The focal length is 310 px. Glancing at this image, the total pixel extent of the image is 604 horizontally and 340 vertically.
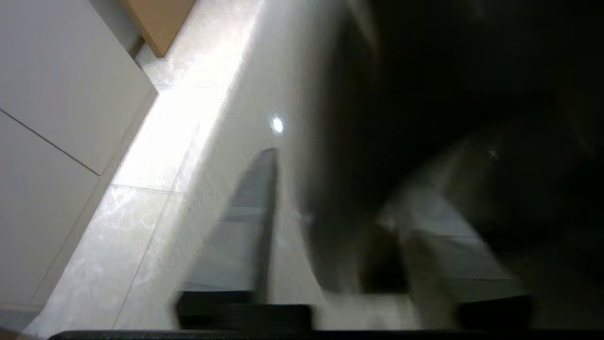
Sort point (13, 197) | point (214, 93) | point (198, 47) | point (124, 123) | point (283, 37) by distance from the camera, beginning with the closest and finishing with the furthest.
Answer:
point (283, 37) < point (13, 197) < point (124, 123) < point (214, 93) < point (198, 47)

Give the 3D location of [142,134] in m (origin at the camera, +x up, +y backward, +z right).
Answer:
(0.202, -1.554, -0.816)

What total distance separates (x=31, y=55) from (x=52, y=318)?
3.139 ft

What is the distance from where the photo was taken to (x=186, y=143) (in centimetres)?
148.3

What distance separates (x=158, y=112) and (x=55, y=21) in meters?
0.58

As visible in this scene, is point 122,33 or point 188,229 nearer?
point 188,229

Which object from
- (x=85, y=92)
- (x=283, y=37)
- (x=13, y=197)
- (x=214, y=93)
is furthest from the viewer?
(x=214, y=93)

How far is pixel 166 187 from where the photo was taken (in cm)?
137.0

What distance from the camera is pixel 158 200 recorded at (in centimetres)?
134.0

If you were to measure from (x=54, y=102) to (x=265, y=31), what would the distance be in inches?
45.00

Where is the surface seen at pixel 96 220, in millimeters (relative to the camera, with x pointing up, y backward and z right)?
(-205, -1337, -910)

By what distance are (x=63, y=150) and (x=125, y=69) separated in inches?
18.35

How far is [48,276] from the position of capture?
117.9 cm

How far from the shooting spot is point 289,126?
32.1cm

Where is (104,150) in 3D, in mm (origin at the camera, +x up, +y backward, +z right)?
(106, -1362, -890)

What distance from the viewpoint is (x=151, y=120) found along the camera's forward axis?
1.60m

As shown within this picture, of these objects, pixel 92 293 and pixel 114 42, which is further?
pixel 114 42

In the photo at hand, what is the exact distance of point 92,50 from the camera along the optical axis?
1.25m

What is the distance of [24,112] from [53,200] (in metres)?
0.34

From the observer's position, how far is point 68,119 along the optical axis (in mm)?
1192

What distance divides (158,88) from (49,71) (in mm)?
641

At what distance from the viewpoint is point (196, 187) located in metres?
0.29

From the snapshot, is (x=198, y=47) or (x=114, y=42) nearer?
(x=114, y=42)
